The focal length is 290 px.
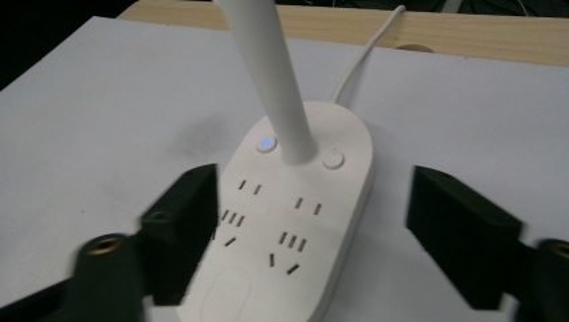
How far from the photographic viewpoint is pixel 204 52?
363 mm

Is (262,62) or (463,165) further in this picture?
(463,165)

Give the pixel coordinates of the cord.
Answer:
[365, 50]

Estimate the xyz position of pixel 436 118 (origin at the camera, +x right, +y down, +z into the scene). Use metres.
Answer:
(0.119, -0.033, 0.227)

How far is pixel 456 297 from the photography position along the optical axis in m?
0.161

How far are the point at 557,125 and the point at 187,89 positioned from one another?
330 millimetres

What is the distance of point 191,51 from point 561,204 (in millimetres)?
386

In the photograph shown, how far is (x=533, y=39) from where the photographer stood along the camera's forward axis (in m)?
0.256

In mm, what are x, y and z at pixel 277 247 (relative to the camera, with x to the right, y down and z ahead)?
(-4, 51, 171)

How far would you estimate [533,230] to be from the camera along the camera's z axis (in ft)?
0.545

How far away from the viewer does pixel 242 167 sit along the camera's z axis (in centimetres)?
21.1

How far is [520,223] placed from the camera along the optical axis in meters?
0.066

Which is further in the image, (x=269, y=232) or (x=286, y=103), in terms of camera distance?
(x=269, y=232)

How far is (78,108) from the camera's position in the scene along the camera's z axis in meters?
0.371

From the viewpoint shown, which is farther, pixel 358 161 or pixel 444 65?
pixel 444 65

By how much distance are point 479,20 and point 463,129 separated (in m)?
0.152

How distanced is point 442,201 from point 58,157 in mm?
384

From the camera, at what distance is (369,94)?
25.9 centimetres
